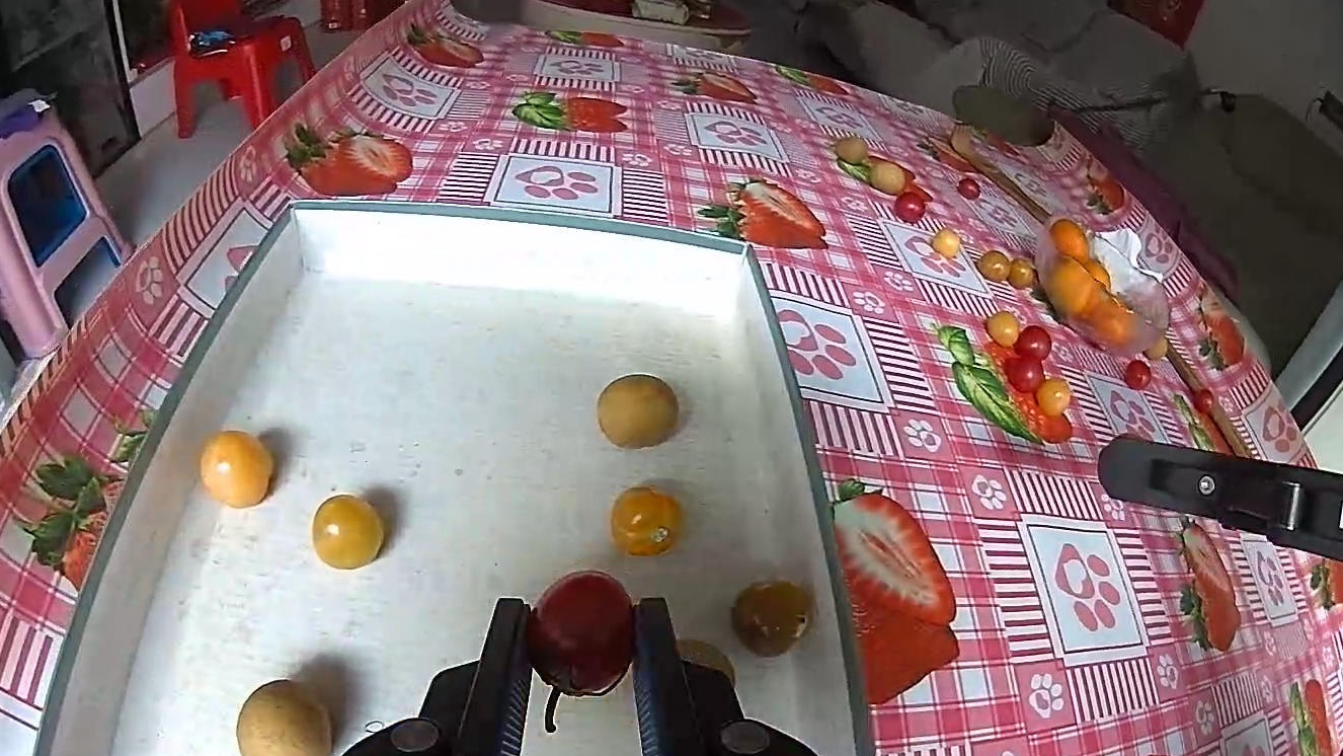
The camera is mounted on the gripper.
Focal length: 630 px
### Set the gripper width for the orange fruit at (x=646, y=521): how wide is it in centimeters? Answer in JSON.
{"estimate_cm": 2.2}

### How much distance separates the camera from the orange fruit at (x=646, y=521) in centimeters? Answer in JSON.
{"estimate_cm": 18.3}

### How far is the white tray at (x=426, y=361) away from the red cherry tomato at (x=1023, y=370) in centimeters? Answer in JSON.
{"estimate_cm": 29.9}

